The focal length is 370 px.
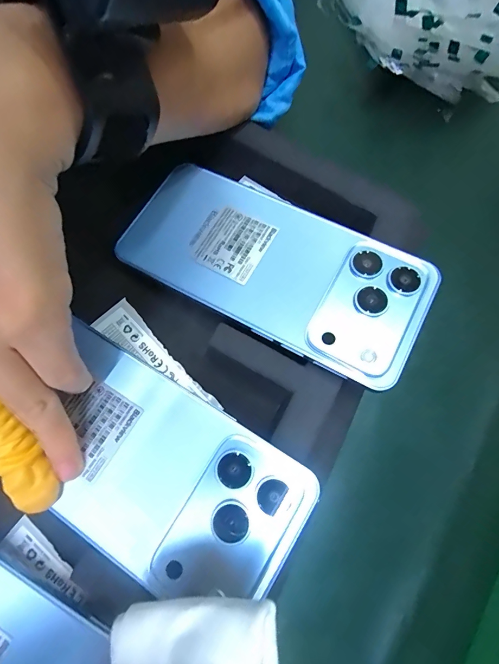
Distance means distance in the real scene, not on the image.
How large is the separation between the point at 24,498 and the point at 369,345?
165 millimetres

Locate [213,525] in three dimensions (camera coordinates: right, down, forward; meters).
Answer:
(-0.015, 0.082, 0.155)

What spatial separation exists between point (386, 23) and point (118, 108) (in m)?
0.272

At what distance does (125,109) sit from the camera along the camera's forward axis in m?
0.134

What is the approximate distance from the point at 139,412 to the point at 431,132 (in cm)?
31.6

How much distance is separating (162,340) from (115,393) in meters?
0.040

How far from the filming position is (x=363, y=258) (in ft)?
0.618

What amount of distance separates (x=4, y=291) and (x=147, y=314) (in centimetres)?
9.7

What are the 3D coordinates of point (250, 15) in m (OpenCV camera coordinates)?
(0.000, -0.158, 0.182)

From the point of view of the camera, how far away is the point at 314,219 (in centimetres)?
20.3

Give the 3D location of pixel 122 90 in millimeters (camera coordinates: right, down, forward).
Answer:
(-46, -87, 131)

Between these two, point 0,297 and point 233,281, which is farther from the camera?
point 233,281

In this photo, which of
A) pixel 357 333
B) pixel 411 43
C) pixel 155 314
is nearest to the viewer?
pixel 357 333

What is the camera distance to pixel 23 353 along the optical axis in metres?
0.123

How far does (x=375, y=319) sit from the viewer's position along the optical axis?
17.8 cm

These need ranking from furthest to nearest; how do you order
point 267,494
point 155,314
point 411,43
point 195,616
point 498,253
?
point 498,253 → point 411,43 → point 155,314 → point 267,494 → point 195,616

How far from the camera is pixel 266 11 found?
187 millimetres

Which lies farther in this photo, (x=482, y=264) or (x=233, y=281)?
(x=482, y=264)

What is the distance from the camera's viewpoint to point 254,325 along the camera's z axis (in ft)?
0.599

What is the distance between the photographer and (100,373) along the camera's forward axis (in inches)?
6.95

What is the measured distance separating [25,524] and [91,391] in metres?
0.072

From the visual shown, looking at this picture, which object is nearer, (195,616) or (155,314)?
(195,616)

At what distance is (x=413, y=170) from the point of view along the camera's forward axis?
0.353 m
